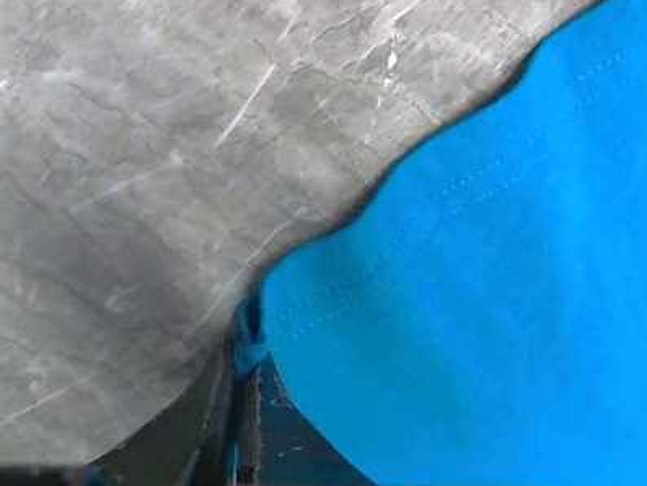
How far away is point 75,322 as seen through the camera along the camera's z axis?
13.2 centimetres

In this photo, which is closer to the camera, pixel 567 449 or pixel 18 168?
pixel 18 168

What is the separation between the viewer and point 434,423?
187mm

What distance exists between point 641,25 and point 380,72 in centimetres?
7.2

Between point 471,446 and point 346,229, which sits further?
point 471,446

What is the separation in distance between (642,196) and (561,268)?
0.107 feet

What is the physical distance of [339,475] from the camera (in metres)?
0.079

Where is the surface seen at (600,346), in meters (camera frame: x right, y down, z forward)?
(0.087, 0.033, 0.206)

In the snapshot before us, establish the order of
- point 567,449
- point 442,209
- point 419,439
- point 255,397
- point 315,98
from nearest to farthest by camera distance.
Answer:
1. point 255,397
2. point 315,98
3. point 442,209
4. point 419,439
5. point 567,449

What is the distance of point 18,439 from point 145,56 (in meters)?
0.087

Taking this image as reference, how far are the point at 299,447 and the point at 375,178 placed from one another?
8.0 cm

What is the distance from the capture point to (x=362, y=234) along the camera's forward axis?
154 millimetres

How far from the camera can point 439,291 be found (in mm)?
170

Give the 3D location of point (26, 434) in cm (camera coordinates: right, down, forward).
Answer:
(-6.6, 4.3, 13.5)

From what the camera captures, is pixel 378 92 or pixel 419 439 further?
pixel 419 439

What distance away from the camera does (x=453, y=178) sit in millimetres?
160

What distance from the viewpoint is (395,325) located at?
0.168 m

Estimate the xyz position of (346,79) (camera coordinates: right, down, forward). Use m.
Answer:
(0.005, -0.035, 0.141)

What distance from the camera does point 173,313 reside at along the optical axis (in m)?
0.141

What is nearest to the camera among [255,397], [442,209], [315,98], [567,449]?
[255,397]

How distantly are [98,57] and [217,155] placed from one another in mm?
30

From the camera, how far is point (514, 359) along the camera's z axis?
191 millimetres
